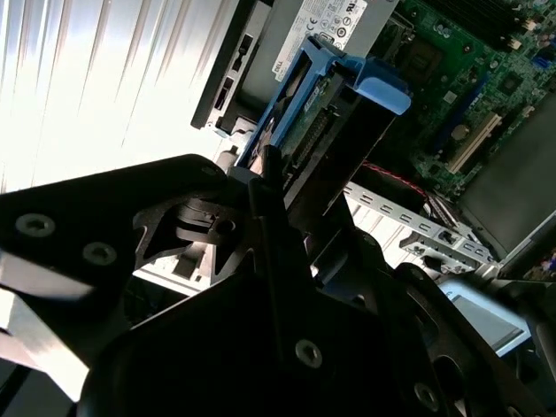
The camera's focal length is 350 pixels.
Distance from the spot at 33,135 to the spot at 196,150? Use inches.
8.8
distance from camera to the spot at 196,150? Use inches.
18.8
Out of the spot at 486,283 and the spot at 301,190, which one is the farther away?
spot at 486,283
what is distance of the spot at 393,96 to the camera
Use inches.
4.4
depth check: the spot at 120,316 beyond the spot at 33,135? Answer yes or no.
no
